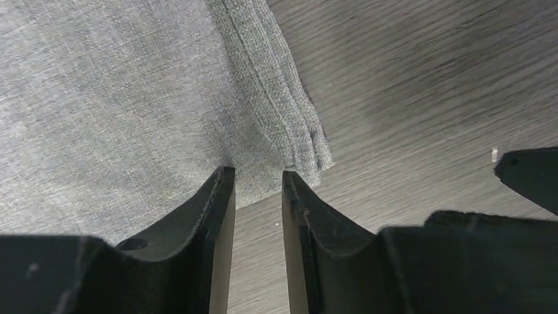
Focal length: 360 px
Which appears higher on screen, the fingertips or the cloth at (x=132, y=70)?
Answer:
the cloth at (x=132, y=70)
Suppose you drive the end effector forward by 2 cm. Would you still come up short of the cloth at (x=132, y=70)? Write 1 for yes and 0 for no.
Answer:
1
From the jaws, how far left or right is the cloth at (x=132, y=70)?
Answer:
4.9 cm left
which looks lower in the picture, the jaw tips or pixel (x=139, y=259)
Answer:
pixel (x=139, y=259)
